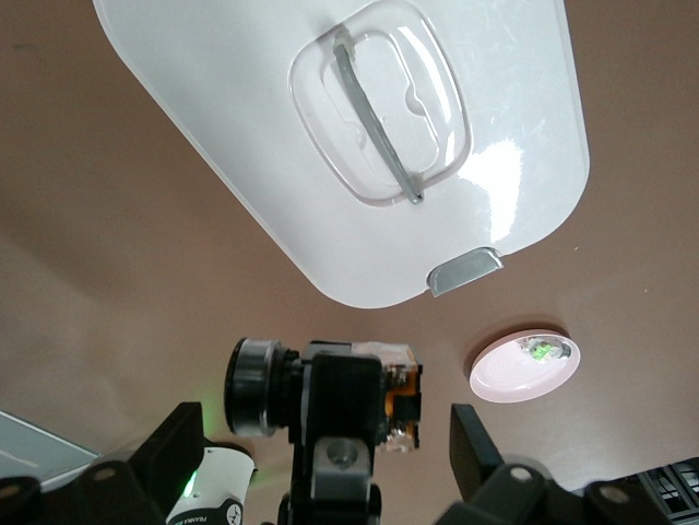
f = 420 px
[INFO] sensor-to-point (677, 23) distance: 39.7 cm.
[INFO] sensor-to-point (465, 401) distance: 79.4 cm.
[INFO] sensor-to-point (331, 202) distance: 31.3 cm.
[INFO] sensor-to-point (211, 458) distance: 80.8 cm.
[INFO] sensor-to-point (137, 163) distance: 44.0 cm.
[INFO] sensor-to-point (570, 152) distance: 29.9 cm.
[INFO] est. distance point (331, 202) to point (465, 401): 61.2 cm.
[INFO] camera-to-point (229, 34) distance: 23.7 cm.
